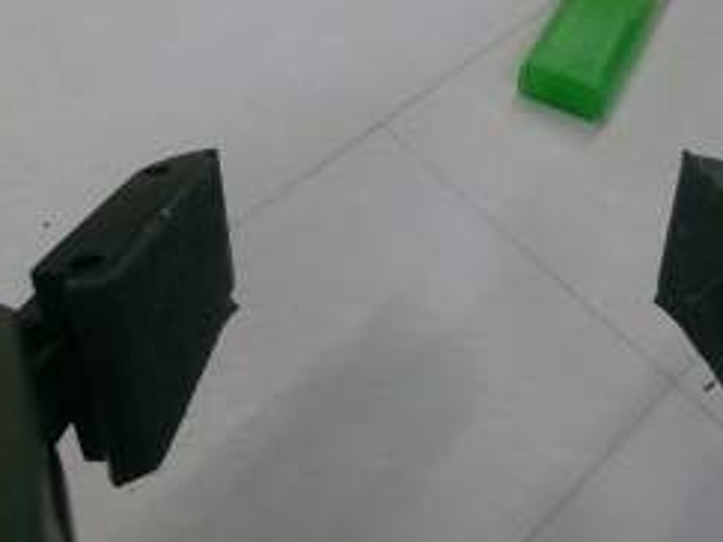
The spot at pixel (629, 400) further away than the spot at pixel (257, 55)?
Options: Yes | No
No
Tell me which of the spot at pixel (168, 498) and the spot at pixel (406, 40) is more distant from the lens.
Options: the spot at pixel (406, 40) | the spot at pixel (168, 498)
the spot at pixel (406, 40)
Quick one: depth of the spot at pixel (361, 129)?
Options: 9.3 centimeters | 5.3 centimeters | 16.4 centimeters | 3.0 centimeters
16.4 centimeters
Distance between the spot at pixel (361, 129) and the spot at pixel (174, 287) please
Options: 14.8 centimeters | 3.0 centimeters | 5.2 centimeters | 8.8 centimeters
8.8 centimeters
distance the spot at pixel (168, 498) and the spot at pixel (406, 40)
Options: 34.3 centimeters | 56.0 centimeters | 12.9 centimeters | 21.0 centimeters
12.9 centimeters
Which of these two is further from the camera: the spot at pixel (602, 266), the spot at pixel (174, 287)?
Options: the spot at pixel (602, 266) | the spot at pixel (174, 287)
the spot at pixel (602, 266)
